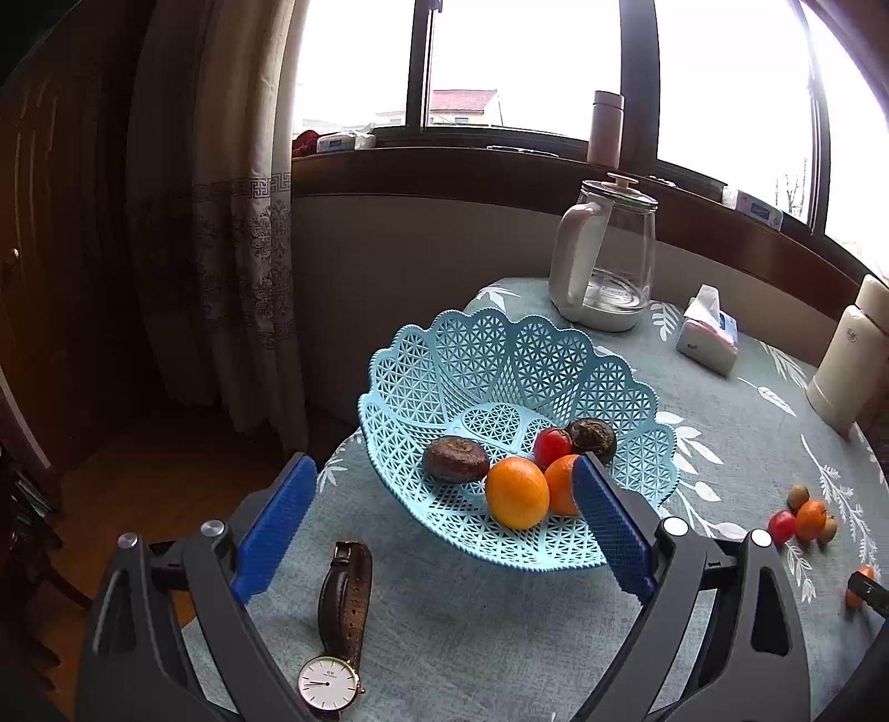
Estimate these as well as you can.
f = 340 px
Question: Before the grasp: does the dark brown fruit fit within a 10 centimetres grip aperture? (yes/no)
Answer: yes

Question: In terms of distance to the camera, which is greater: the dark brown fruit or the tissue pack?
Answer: the tissue pack

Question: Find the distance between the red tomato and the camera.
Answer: 21.9 centimetres

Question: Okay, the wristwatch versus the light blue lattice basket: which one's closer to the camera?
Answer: the wristwatch

